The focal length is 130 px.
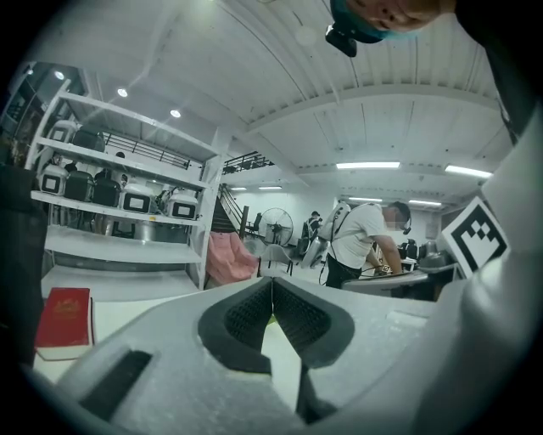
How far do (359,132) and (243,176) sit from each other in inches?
190.33

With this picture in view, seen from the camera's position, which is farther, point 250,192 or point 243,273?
point 250,192

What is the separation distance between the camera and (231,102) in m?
1.648

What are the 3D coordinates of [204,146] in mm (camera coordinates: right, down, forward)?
(-745, -749, 1225)

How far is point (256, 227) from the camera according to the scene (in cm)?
573.8

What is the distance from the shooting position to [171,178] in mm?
1110

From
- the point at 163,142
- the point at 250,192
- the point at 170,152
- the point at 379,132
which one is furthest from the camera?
the point at 250,192

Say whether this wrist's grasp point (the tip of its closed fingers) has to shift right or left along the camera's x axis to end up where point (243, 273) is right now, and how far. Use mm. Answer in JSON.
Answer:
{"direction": "left", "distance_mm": 378}

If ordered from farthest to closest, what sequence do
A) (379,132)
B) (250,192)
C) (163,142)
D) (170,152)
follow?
(250,192) → (379,132) → (170,152) → (163,142)

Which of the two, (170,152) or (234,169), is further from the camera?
(234,169)

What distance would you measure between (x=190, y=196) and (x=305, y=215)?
418.9cm

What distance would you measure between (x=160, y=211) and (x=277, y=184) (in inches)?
189.59

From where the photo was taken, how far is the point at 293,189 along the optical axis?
5209 mm

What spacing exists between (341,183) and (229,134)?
13.516 ft

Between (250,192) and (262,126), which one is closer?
(262,126)

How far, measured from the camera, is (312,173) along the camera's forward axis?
11.651 ft

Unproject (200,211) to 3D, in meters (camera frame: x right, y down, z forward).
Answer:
(-0.929, -0.041, 1.556)

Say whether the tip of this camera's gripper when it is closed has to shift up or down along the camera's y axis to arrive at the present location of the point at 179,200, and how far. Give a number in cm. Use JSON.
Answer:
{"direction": "up", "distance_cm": 18.8}

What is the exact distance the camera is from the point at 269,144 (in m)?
2.723

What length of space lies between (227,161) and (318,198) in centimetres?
531.6

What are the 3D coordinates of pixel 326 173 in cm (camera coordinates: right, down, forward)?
(162.4, -120.2, 353.5)

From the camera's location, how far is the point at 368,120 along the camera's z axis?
1.410 metres

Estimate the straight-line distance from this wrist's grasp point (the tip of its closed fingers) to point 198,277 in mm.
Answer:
1735

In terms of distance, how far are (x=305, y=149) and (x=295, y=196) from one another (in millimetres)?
2509

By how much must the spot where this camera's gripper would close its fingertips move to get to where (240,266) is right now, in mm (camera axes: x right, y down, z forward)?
(-470, 727, 1696)

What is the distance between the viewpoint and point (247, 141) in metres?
2.395

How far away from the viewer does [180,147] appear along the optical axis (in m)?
1.280
